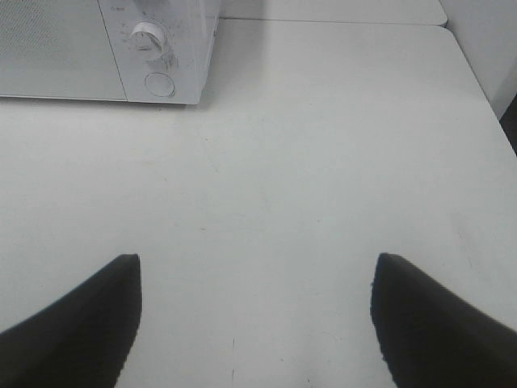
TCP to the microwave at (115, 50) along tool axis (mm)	387
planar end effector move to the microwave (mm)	left by 154 / up by 44
